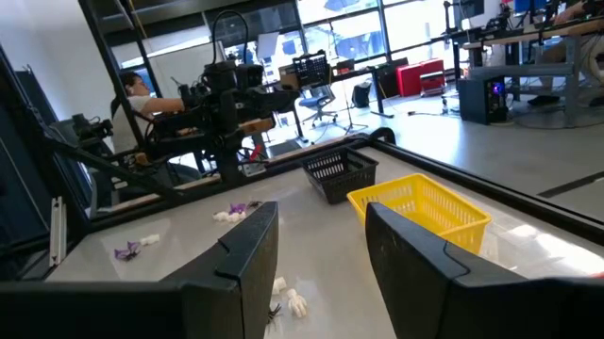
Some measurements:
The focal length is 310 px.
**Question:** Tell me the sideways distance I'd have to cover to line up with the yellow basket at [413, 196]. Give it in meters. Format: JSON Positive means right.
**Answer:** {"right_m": 0.148}

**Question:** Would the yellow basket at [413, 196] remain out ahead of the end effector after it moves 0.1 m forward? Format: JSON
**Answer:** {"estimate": true}

